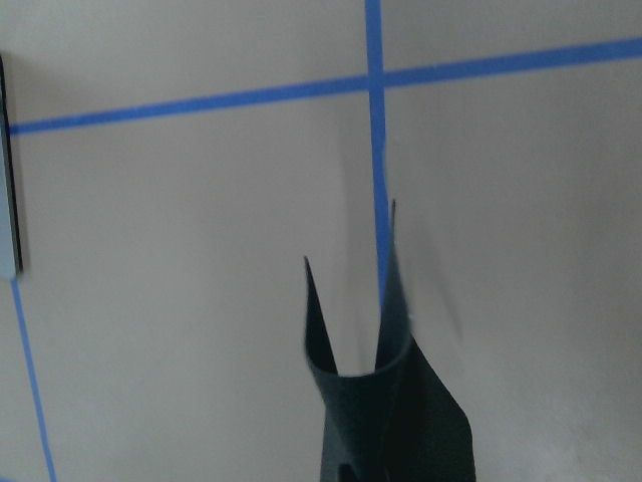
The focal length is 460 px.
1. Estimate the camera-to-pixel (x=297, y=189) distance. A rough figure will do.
330 millimeters
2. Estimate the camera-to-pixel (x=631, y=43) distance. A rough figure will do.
252 millimeters
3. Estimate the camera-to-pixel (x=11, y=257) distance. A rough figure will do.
437 millimeters
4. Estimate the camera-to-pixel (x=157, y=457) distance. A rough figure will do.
430 millimeters
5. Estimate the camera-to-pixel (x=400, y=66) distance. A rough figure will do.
291 millimeters
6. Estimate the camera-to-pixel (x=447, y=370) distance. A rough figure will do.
313 millimeters
